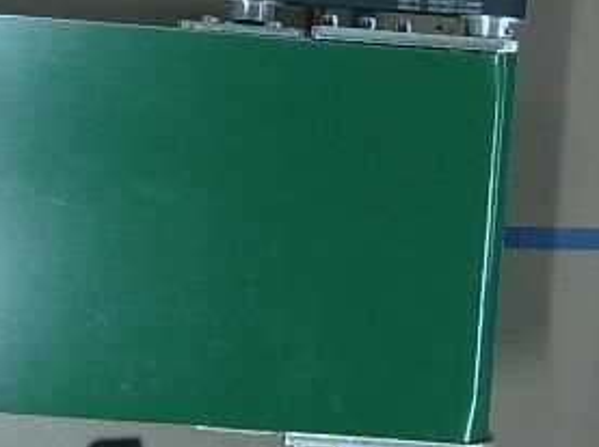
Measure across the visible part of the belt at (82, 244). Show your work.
True size ≈ 15.0 cm
Opposite edges: (73, 413), (94, 22)
Apparent size = √((94 − 73)² + (413 − 22)²) = 392 px
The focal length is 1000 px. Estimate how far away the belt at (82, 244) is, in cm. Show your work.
Distance = focal length × true size / apparent size = 1000 × 15.0 / 392 = 38.3 cm
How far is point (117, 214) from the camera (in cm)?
38.4
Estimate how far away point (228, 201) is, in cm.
38.4
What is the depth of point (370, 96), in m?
0.383
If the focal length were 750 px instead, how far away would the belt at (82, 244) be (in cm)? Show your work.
Distance = focal length × true size / apparent size = 750 × 15.0 / 392 = 28.7 cm
